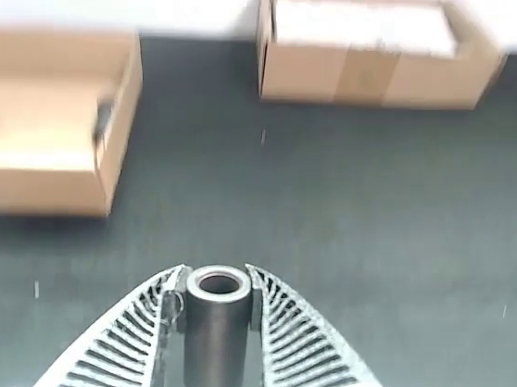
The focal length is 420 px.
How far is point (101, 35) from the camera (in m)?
0.327
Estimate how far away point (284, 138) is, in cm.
32.9
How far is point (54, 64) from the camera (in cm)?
34.3
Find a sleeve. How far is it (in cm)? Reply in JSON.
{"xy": [216, 348], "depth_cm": 12.0}
